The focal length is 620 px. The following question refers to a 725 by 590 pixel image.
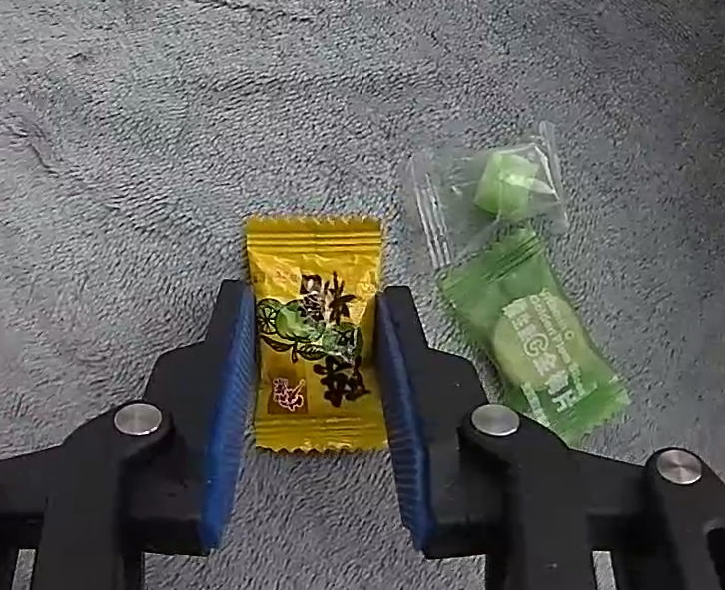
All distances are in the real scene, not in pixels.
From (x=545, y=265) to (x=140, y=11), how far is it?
0.11 metres

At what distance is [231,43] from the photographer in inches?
5.27

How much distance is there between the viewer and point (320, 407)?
12.3cm

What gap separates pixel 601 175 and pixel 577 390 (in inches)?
1.99

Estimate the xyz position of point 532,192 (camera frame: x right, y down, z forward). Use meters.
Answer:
(0.035, -0.020, 0.124)

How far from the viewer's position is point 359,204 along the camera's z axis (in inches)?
5.18

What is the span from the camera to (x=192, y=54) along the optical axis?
0.435ft

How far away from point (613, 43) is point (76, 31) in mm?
138

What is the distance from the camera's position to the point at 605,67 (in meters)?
0.14

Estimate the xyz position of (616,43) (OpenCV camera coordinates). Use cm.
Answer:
(6.8, -6.2, 14.3)

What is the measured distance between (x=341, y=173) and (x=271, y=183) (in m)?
0.01

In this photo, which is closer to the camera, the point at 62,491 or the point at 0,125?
the point at 62,491

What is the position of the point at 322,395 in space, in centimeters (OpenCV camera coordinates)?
(-0.8, 2.0, 12.2)

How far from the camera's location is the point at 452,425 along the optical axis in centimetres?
8.7

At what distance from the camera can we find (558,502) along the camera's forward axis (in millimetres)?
71

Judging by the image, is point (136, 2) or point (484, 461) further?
point (136, 2)

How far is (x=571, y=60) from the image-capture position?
0.14 m

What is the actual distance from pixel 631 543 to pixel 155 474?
63 millimetres

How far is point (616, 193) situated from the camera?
13.7 centimetres

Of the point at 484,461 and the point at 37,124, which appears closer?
the point at 484,461

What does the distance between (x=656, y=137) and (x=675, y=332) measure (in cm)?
4.8
